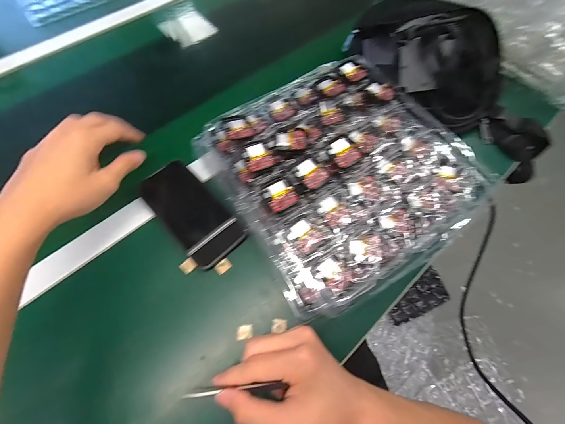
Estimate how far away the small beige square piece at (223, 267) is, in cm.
32.9
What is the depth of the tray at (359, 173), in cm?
33.1
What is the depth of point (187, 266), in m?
0.33
